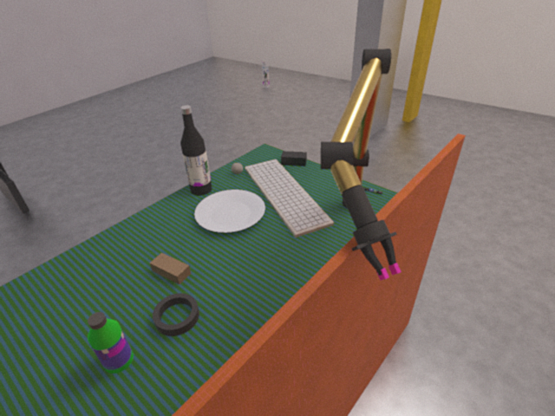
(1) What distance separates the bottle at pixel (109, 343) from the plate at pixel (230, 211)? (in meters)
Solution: 0.562
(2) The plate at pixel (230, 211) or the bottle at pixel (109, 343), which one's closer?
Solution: bottle
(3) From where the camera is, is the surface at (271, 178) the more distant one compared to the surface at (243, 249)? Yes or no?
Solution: yes
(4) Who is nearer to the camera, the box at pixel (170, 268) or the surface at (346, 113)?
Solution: surface at (346, 113)
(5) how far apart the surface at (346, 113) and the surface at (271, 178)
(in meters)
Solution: 0.603
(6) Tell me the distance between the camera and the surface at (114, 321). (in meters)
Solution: 0.708
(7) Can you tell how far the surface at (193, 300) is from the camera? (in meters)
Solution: 0.851
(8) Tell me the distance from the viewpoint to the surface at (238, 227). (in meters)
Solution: 1.079
